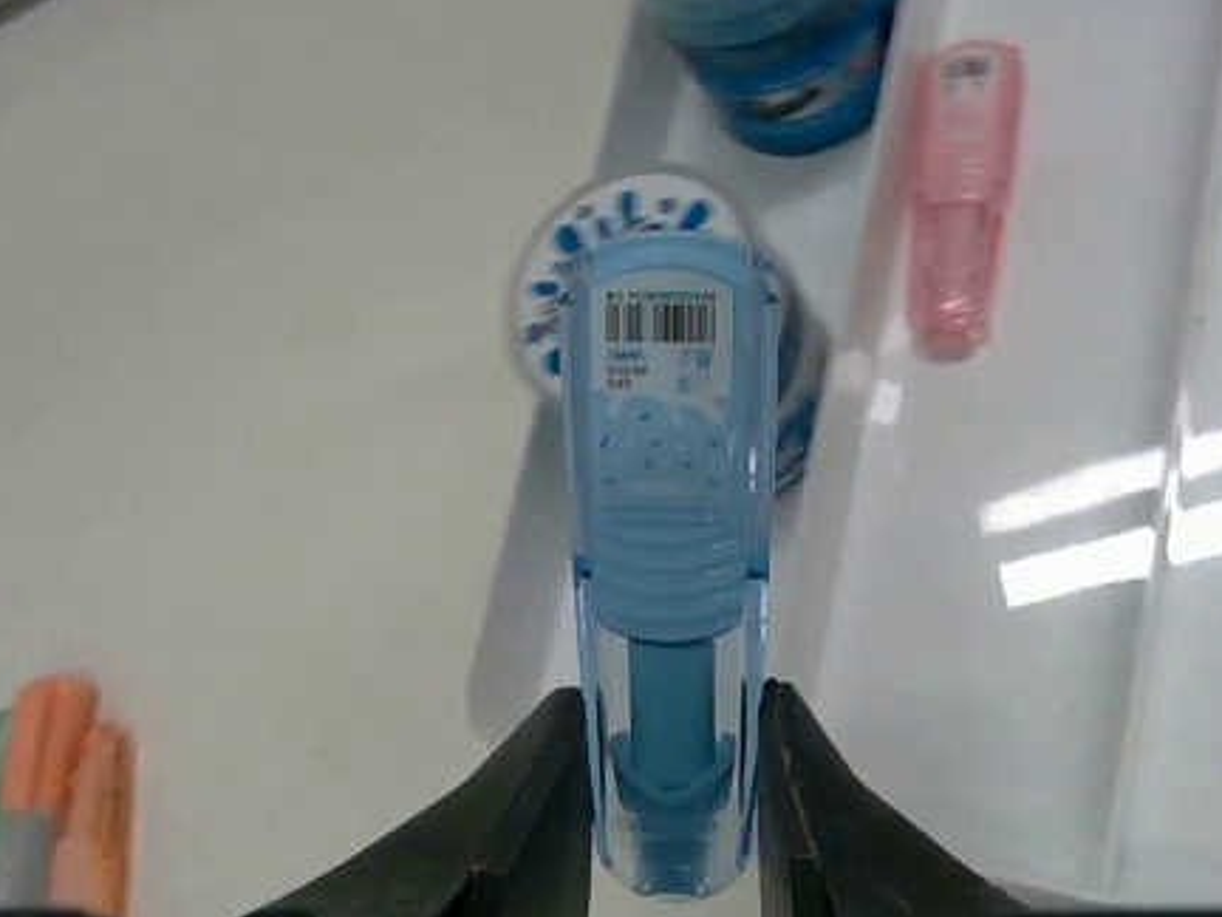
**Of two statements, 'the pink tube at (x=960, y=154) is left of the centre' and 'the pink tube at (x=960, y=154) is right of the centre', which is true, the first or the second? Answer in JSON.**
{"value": "the second"}

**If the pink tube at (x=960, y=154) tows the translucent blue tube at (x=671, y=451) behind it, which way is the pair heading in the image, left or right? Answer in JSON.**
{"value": "right"}

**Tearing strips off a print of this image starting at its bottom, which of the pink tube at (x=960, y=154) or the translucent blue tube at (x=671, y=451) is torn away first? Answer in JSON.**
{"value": "the translucent blue tube"}

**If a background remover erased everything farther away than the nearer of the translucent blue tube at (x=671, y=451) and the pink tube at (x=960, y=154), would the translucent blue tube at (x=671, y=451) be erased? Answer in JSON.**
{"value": "no"}

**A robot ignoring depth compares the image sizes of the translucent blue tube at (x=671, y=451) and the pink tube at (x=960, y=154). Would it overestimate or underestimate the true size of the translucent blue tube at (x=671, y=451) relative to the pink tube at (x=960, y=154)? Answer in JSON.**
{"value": "overestimate"}

